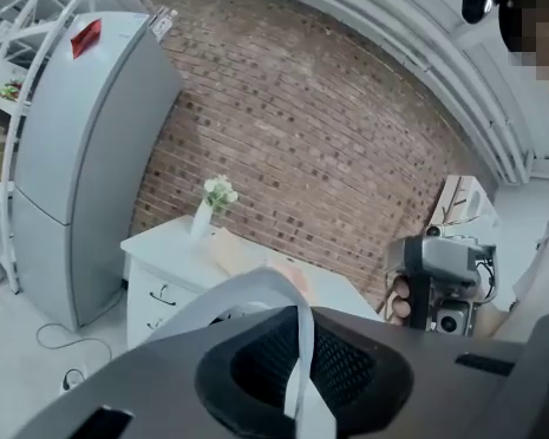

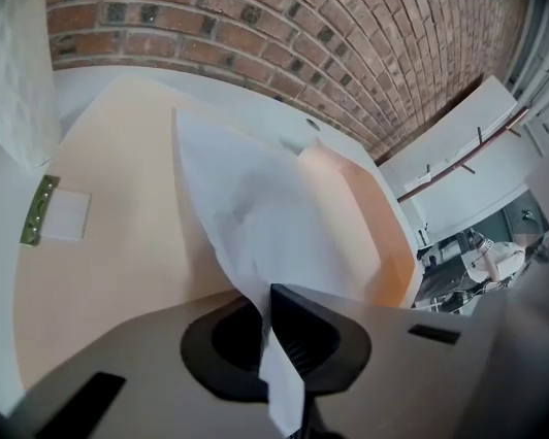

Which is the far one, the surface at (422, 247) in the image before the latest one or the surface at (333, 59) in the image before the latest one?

the surface at (333, 59) in the image before the latest one

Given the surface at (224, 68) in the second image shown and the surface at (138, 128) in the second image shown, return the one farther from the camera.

the surface at (224, 68) in the second image shown

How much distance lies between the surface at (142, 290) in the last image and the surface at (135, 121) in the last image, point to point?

19.7 cm

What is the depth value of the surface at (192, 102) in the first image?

98.5 cm

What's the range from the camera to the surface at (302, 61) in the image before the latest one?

96.8 cm

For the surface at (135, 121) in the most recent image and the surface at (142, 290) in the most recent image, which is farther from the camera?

the surface at (135, 121) in the most recent image

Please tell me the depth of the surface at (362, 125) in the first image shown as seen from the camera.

107.0 cm

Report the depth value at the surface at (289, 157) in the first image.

108.8 cm

